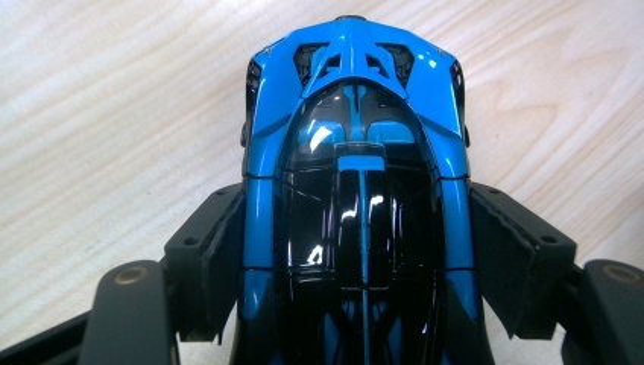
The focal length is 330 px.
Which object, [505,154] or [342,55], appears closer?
[342,55]

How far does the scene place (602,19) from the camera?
0.467 feet

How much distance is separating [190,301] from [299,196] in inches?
1.34

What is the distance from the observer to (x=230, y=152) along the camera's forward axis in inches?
5.24

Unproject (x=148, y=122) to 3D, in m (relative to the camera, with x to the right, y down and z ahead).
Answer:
(-0.073, -0.025, 0.137)

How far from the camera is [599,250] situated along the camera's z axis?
0.394 feet

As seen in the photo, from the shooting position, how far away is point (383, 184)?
8.0 centimetres

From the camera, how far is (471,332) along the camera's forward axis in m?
0.072

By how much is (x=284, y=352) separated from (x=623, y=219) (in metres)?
0.133

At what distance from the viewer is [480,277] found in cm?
8.0

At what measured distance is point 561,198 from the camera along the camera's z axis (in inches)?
4.92

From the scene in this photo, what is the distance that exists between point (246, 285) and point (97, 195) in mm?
91

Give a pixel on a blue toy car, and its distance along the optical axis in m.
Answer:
(357, 189), 0.080 m

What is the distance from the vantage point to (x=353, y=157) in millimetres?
83

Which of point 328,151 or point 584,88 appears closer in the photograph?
point 328,151

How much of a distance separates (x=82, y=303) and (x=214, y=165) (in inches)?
2.76

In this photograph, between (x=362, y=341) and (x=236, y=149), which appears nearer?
(x=362, y=341)

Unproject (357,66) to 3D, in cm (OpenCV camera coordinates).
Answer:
(0.9, -3.1, 8.9)
